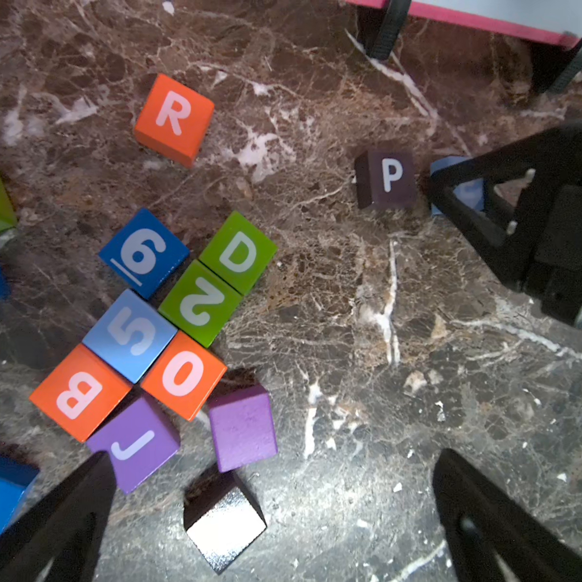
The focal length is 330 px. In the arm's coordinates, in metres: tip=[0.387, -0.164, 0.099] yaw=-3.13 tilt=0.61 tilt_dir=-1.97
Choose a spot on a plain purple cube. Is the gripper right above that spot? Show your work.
Plain purple cube: pixel (243, 428)
Where the gripper would land: (235, 405)
Gap right in the picture ≈ 0.004 m
Gap up in the picture ≈ -0.011 m
Picture right, in the arm's axes = (cos(yaw), sin(yaw)) = (cos(-3.13), sin(-3.13)) = (-1.000, -0.012)
Picture up, in the arm's axes = (-sin(yaw), cos(yaw)) = (0.012, -1.000)
Move = gap right × picture right + gap up × picture up = 0.004 × (-1.000, -0.012) + (-0.011) × (0.012, -1.000) = (-0.004, 0.011) m
New position = tip + move = (0.387, -0.164) + (-0.004, 0.011) = (0.383, -0.153) m
Distance to move = √((-0.004)² + 0.011²) = 0.012 m
Lined up (within 0.02 m)? 0.012 < 0.02, so yes
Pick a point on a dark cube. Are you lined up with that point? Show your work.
Dark cube: pixel (223, 522)
Where the gripper would land: (235, 405)
Gap right in the picture ≈ -0.006 m
Gap up in the picture ≈ -0.051 m
Picture right, in the arm's axes = (cos(yaw), sin(yaw)) = (cos(-3.13), sin(-3.13)) = (-1.000, -0.012)
Picture up, in the arm's axes = (-sin(yaw), cos(yaw)) = (0.012, -1.000)
Move = gap right × picture right + gap up × picture up = -0.006 × (-1.000, -0.012) + (-0.051) × (0.012, -1.000) = (0.005, 0.051) m
New position = tip + move = (0.387, -0.164) + (0.005, 0.051) = (0.392, -0.113) m
Distance to move = √(0.005² + 0.051²) = 0.051 m
Lined up (within 0.02 m)? 0.051 ≥ 0.02, so no
